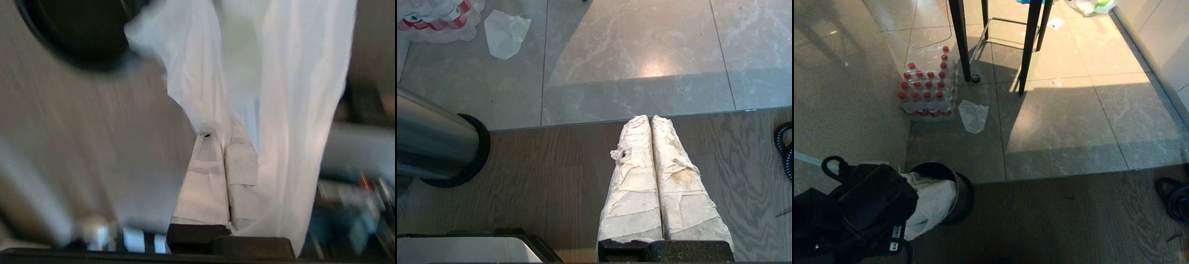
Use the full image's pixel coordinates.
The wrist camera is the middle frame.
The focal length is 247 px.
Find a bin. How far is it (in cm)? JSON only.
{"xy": [426, 141], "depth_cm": 55.8}
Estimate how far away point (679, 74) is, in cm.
81.2
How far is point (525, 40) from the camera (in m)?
0.885
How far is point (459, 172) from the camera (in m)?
0.711
